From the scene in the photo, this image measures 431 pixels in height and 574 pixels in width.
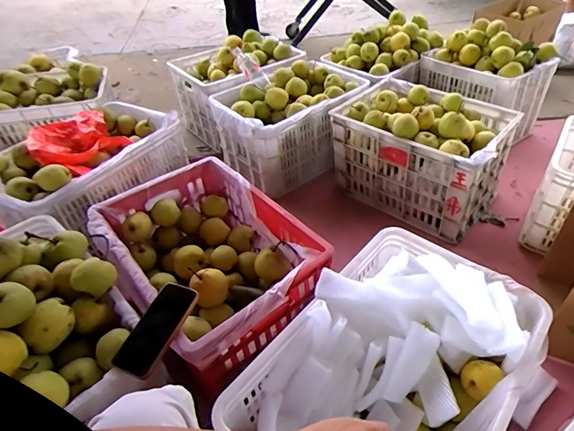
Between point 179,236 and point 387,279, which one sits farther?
point 179,236

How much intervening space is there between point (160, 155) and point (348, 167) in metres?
0.604

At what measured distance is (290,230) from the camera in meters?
0.893

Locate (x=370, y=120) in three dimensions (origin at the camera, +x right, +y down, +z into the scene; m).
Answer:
(0.259, -0.293, 1.194)

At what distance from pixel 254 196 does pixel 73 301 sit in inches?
16.48

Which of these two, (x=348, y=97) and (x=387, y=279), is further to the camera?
(x=348, y=97)

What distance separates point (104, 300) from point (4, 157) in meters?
0.648

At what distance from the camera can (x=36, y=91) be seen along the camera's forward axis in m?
1.489

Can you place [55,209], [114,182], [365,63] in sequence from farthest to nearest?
[365,63] > [114,182] > [55,209]

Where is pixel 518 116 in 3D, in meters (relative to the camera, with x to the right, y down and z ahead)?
(0.689, -0.296, 1.120)

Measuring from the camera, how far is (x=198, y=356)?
26.83 inches

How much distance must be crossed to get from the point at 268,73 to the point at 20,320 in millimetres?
1138

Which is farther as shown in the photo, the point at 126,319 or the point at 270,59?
the point at 270,59

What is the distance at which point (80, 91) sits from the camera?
1.520 m

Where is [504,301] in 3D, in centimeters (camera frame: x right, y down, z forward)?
(38.7, 15.3, 67.1)

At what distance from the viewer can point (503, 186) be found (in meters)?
1.342

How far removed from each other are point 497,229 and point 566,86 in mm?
1302

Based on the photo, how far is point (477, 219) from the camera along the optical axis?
124.4 centimetres

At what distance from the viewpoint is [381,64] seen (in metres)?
1.514

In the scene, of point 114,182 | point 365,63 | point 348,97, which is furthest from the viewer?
point 365,63

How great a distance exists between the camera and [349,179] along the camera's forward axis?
1350mm

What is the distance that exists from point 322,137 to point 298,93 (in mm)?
195

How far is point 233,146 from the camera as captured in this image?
4.800 feet
